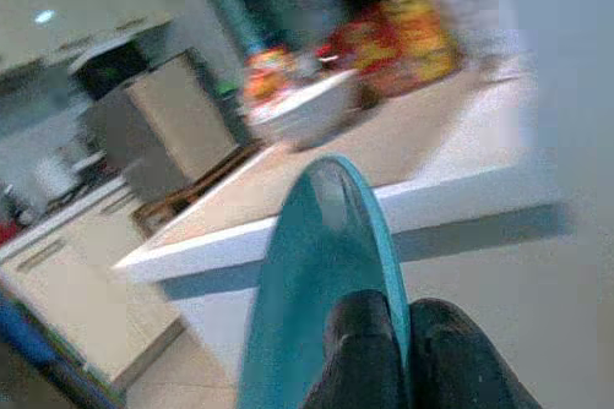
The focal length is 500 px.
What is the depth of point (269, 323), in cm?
23.6
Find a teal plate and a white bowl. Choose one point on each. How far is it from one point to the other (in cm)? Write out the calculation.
Teal plate: at (330, 246), depth ≈ 19.2 cm
White bowl: at (303, 119), depth ≈ 63.6 cm
Gap in the image plane ≈ 19.9 cm
Depth gap = 63.6 − 19.2 = 44.4 cm
Distance = √(gap in the image plane² + depth gap²) = √(19.9² + 44.4²) = 48.7 cm
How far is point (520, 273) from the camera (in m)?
0.358
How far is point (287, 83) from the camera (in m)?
0.807
